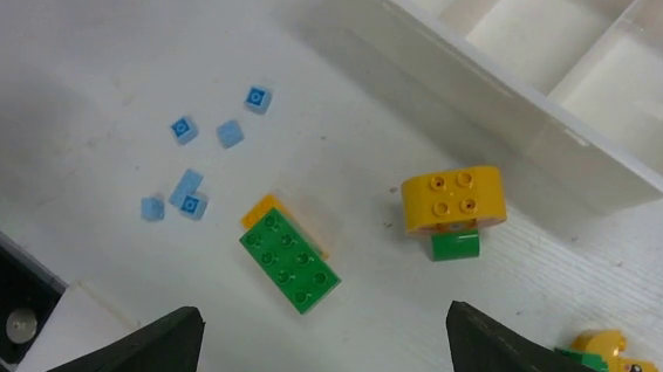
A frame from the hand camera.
With y measured upward from the image's bottom edge, which of the yellow round brick at (453, 197) or the green brick at (291, 259) comes first when sorting by y descending? the yellow round brick
Would the yellow round brick at (453, 197) have to move rightward in the image to sit directly above or below the green brick at (291, 259)? no
Which sideways nudge to the green brick at (291, 259) is the risky one with the yellow round brick at (453, 197) nearby, right or left from the camera's view? right
If this image loads line by line from the bottom up, which of the yellow round brick at (453, 197) or the green brick at (291, 259) appears on screen first? the green brick
